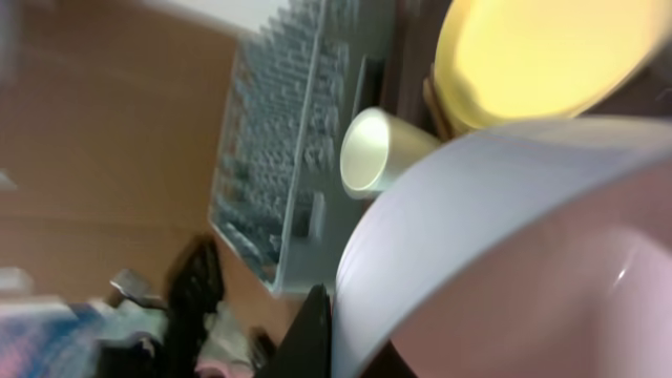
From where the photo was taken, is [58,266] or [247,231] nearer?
[247,231]

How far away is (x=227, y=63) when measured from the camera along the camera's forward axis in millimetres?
977

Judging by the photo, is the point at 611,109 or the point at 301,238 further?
the point at 301,238

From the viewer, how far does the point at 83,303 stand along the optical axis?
34.56 inches

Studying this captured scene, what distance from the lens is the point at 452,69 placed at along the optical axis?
1.078 feet

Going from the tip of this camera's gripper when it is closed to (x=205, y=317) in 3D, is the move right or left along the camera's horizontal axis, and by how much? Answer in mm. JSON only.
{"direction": "left", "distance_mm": 168}

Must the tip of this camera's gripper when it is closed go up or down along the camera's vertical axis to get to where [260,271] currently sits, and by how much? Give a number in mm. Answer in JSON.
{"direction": "down", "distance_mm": 86}

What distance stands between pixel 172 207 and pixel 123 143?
0.676ft

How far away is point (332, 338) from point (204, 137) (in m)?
0.98

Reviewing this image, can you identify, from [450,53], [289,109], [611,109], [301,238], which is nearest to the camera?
[611,109]

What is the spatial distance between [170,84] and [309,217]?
0.69 meters

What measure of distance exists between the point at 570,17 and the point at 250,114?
2.347 ft

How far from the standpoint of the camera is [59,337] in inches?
33.90

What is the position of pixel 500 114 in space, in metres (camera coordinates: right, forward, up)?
(0.139, 0.282, 0.060)

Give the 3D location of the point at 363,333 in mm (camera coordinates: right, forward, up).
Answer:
(6, 64, -28)

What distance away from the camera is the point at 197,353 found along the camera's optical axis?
448mm

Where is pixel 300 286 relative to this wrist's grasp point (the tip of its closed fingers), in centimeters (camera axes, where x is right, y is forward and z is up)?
(-4.0, 33.2, -8.9)

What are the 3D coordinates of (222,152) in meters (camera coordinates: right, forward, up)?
(-0.267, 0.821, 0.084)

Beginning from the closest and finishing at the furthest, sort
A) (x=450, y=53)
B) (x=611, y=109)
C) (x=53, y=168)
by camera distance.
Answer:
(x=611, y=109) < (x=450, y=53) < (x=53, y=168)

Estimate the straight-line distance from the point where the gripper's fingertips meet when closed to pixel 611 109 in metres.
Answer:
0.23

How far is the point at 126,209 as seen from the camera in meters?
0.89

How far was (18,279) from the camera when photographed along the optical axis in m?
0.82

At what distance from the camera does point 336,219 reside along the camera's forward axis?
43.8 centimetres

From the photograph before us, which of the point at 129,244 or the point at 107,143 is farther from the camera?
the point at 129,244

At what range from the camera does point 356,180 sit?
326 millimetres

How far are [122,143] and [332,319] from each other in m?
0.96

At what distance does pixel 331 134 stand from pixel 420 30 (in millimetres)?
157
